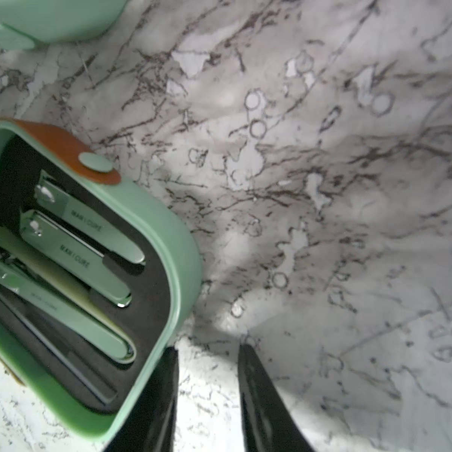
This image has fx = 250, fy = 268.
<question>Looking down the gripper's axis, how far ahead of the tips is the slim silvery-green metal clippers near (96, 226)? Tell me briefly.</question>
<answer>The slim silvery-green metal clippers near (96, 226) are 1.8 centimetres ahead.</answer>
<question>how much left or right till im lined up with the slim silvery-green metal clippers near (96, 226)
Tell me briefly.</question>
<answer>It comes to 4.2 centimetres left.</answer>
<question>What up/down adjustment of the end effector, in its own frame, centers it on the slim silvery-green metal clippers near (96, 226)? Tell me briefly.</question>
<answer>Approximately 4.5 centimetres up.</answer>
